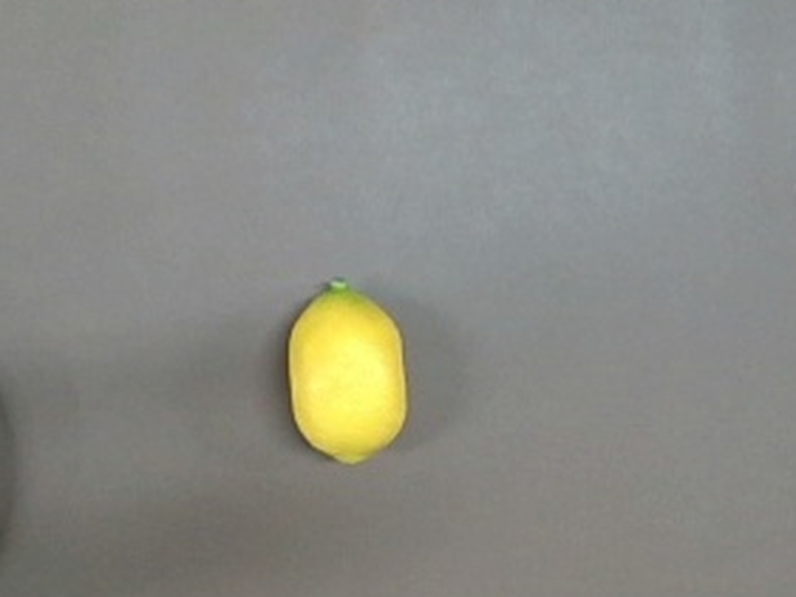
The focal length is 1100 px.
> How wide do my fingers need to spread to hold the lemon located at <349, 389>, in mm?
Maybe 56 mm.
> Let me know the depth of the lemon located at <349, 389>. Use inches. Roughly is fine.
Roughly 21 in from the viewpoint.
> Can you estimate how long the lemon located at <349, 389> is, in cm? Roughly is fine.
9 cm, roughly.
